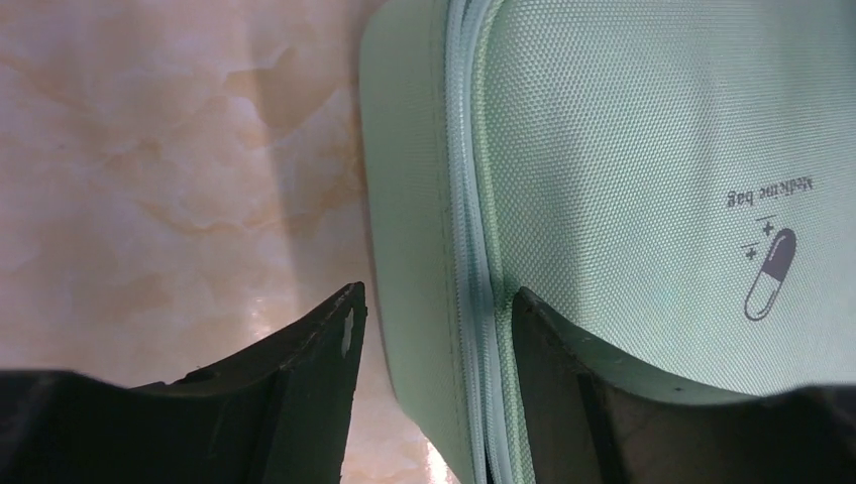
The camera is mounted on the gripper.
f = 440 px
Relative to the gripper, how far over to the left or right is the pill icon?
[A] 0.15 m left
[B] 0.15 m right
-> [B] 0.15 m right
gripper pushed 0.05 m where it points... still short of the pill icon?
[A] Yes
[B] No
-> [B] No
